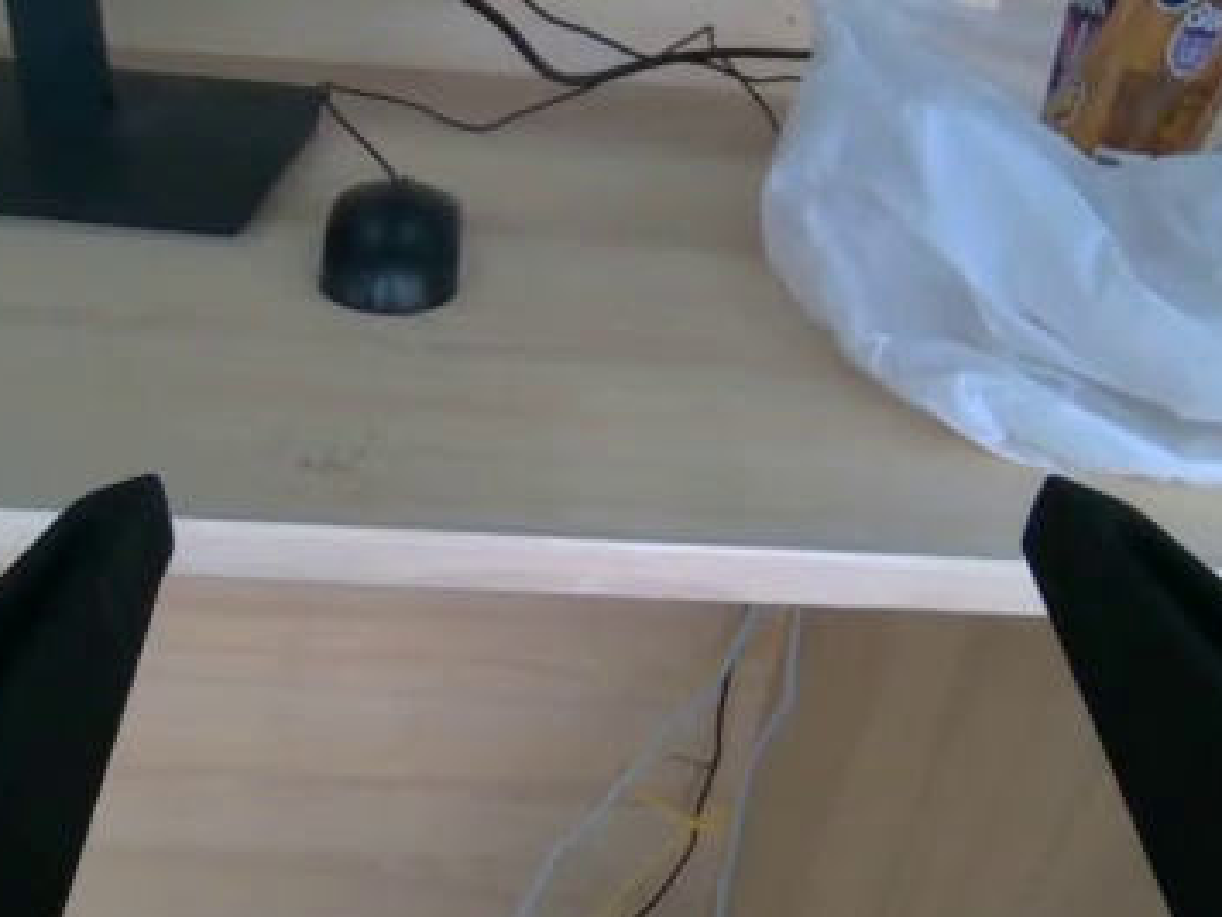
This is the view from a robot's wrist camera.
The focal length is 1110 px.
I'm curious, is the black mouse at (393, 259) wider than 8 centimeters? Return JSON.
=> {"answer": false}
To be horizontally centred in the wrist-camera photo, does the black mouse at (393, 259) need to move right or left? Return JSON.
=> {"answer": "right"}
